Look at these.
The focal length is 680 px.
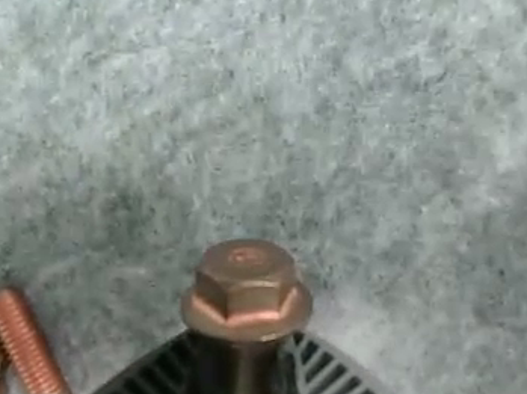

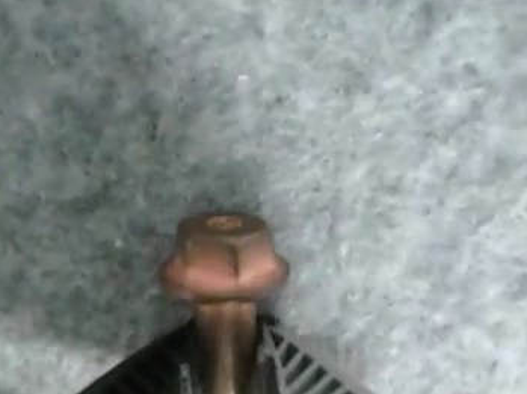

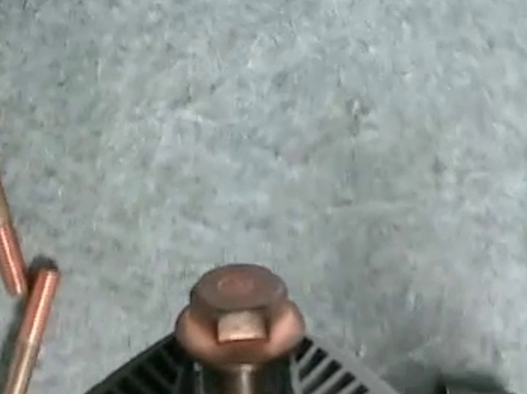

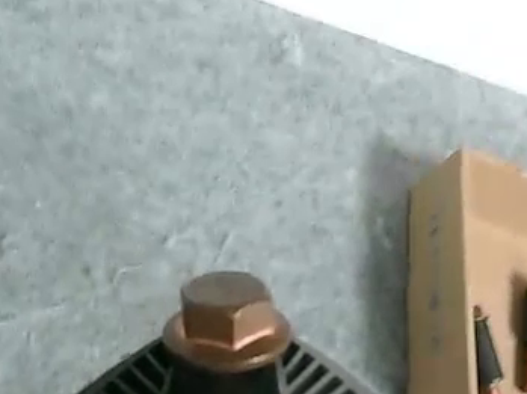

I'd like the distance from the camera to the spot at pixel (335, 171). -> 417 mm.
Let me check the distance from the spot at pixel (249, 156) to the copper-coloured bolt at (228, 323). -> 285 mm.
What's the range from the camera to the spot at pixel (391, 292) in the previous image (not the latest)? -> 287 mm.
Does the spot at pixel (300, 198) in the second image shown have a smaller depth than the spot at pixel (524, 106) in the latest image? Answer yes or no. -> Yes.
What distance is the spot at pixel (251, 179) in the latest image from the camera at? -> 387 mm.
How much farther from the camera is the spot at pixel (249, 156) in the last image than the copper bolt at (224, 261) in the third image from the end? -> 297 mm.
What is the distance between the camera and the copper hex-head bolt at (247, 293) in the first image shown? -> 102 mm.
